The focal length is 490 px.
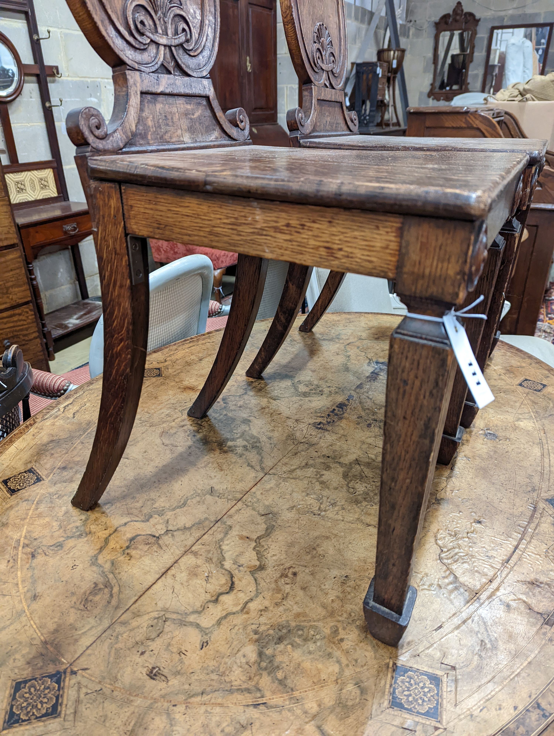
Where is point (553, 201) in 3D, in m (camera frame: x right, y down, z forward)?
(1.71, -1.03, 3.02)

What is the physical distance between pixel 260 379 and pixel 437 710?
2.87ft

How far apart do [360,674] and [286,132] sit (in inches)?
195

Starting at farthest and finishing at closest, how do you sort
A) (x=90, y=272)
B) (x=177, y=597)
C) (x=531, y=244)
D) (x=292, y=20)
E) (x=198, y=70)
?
(x=90, y=272) → (x=531, y=244) → (x=292, y=20) → (x=198, y=70) → (x=177, y=597)

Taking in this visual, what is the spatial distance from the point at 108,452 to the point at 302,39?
1101 millimetres

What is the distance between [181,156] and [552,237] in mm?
2276

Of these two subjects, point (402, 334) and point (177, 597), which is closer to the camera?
point (402, 334)

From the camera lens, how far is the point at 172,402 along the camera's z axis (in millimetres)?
1208

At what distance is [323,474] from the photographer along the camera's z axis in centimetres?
97

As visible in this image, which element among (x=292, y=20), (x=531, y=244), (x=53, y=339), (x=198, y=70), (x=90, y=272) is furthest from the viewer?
(x=90, y=272)

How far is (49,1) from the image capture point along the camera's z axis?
113 inches

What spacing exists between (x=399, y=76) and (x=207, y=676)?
8.42m

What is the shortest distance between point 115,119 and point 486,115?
2890 millimetres

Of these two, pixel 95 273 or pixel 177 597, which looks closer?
pixel 177 597

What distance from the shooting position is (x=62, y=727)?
22.1 inches

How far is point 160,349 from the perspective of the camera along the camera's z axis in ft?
4.84

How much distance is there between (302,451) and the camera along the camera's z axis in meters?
1.03

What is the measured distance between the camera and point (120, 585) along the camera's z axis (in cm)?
73

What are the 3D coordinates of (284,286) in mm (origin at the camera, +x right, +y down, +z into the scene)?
(20, -219, 1312)

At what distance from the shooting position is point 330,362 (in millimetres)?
1424

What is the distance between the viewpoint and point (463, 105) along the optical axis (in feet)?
14.2

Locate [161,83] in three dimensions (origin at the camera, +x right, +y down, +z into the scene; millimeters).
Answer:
(-196, -481, 824)

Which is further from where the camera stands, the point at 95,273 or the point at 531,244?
the point at 95,273
